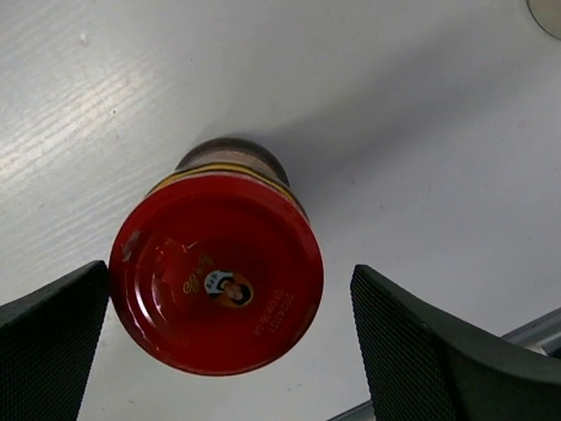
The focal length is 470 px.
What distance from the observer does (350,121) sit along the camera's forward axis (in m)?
0.26

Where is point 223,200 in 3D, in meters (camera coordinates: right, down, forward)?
(-0.016, -0.003, 0.131)

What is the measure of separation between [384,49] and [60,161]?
0.616 ft

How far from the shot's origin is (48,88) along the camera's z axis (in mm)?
244

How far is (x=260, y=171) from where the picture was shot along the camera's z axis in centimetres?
16.1

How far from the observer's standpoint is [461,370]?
7.5 centimetres

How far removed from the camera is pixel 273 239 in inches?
5.33

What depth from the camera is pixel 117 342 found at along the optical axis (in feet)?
0.93

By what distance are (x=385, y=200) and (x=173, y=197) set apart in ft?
0.55

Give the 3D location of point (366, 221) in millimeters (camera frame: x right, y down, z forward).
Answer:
(49, 6, 275)

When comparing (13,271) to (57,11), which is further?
(13,271)

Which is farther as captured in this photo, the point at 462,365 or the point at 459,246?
the point at 459,246

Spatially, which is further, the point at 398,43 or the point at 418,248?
the point at 418,248

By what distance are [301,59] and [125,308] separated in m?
0.17

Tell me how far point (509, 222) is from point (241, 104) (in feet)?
0.56

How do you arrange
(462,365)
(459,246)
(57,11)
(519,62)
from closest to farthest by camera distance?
(462,365) < (57,11) < (519,62) < (459,246)

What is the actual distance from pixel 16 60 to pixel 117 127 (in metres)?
0.06

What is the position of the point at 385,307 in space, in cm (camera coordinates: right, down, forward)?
(2.6, 2.4, 11.6)

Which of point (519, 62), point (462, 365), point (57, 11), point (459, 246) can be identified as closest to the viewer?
point (462, 365)

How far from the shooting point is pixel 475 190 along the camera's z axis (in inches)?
10.79

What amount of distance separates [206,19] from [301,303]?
0.17m

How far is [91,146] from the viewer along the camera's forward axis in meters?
0.25

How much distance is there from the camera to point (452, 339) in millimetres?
88
